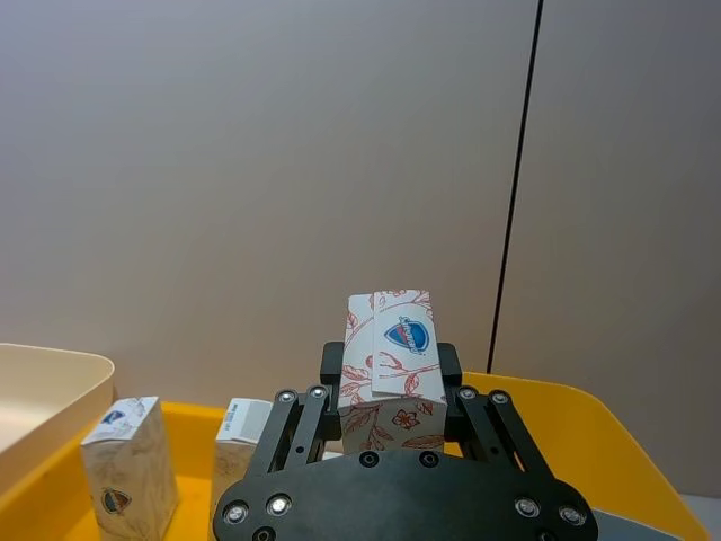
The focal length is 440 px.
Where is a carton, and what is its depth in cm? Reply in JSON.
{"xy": [126, 453], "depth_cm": 30.7}
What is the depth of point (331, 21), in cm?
39.5
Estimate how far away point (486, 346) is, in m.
0.445
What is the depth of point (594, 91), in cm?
38.5
